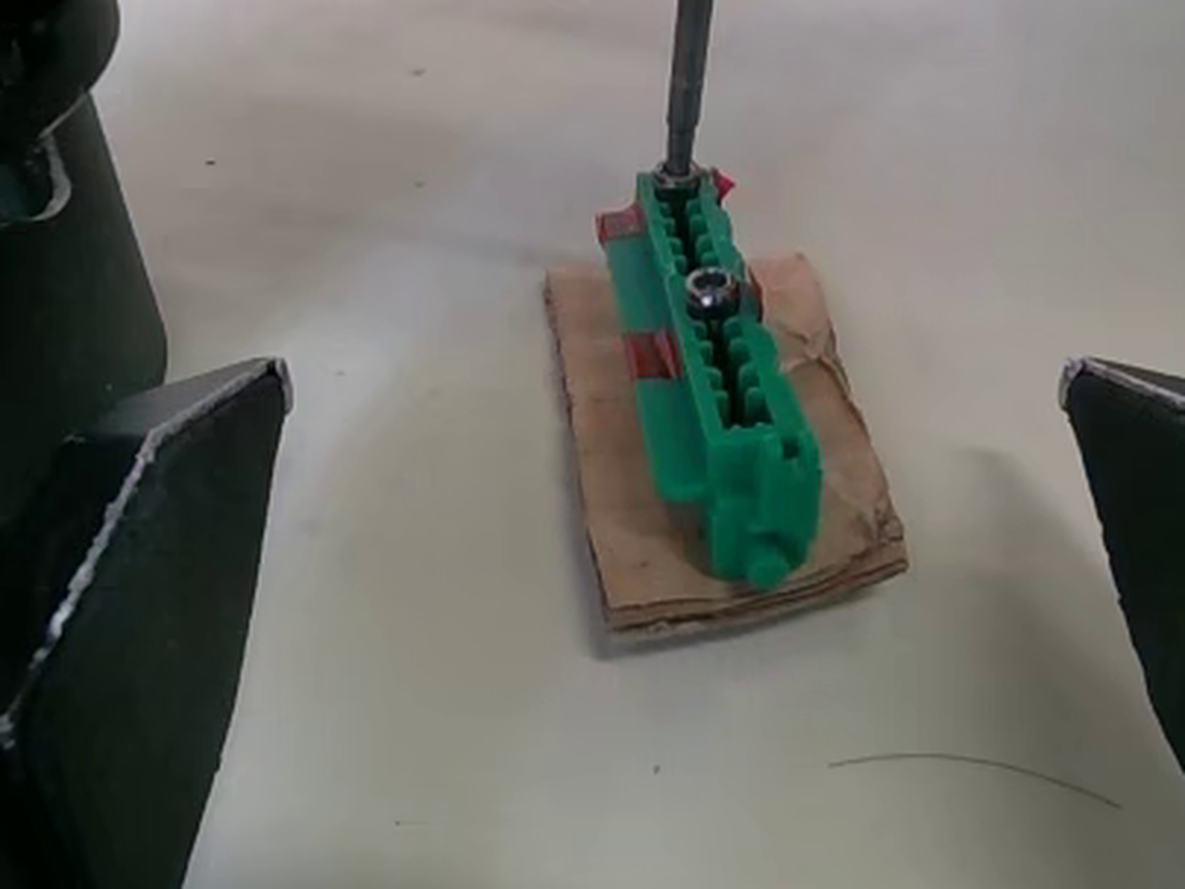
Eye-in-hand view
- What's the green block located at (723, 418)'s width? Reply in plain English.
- It measures about 0.5 inches.
